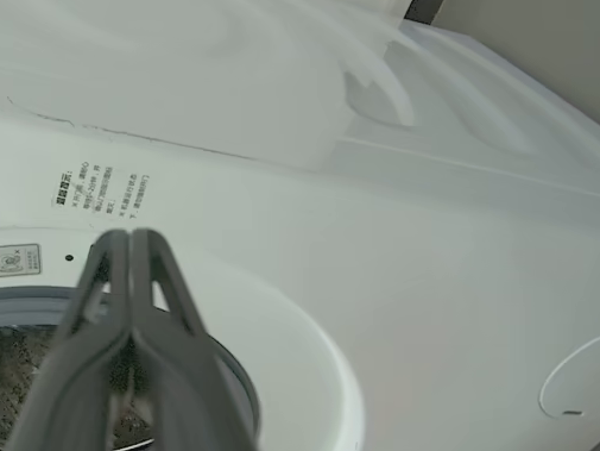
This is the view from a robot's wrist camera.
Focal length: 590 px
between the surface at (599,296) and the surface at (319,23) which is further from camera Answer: the surface at (319,23)
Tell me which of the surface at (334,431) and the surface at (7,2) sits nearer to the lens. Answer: the surface at (7,2)
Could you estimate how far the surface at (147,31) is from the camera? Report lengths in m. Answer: 0.436 metres
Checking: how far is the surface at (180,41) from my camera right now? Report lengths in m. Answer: 0.448 metres
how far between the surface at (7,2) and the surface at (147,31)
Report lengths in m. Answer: 0.107 metres
